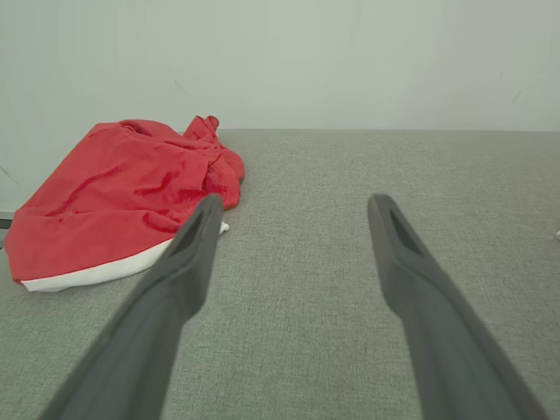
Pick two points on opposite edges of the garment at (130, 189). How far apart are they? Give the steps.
Actual span ≈ 24.5 cm
Edge pixels: (12, 274), (215, 129)
Span in the image = √((215 - 12)² + (274 - 129)²) = 249 px
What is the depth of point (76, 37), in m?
0.629
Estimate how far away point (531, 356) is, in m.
0.198
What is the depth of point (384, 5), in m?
0.552
